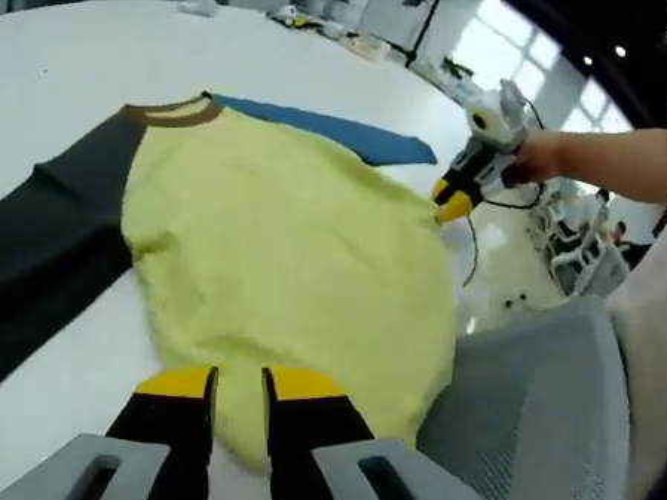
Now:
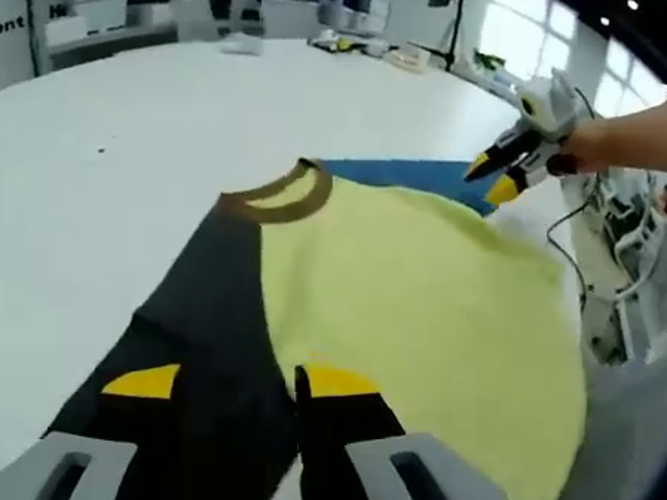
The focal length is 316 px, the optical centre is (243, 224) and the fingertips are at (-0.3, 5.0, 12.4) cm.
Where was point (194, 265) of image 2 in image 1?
[89, 145]
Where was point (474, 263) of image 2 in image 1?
[341, 190]
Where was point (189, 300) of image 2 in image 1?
[77, 164]
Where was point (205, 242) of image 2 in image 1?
[102, 133]
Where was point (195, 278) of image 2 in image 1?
[87, 153]
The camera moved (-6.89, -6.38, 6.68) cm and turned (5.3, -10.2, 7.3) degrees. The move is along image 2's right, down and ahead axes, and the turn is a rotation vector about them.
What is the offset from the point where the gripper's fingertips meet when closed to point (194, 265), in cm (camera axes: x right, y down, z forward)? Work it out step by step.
In image 1: (89, 145)
Lens distortion: too large to triangulate
Depth by eye ≈ 23.3 cm
Right of the camera = (x - centre x) · depth / focal length = (194 - 243) · 23.3 / 316 = -3.6 cm
Down from the camera = (y - centre y) · depth / focal length = (265 - 224) · 23.3 / 316 = 3.0 cm
From the fingertips = (right, down, depth) - fingertips = (-3.6, 3.0, 23.3) - (-0.3, 5.0, 12.4) = (-3.3, -2.0, 10.9) cm
Between the fingers? no
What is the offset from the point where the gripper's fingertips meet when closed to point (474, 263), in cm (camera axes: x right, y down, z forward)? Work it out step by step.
In image 1: (341, 190)
Lens distortion: too large to triangulate
Depth by eye ≈ 25.4 cm
Right of the camera ≈ 23.2 cm
Down from the camera ≈ 3.9 cm
From the fingertips = (right, down, depth) - fingertips = (23.2, 3.9, 25.4) - (-0.3, 5.0, 12.4) = (23.5, -1.1, 13.0) cm
Between the fingers? no
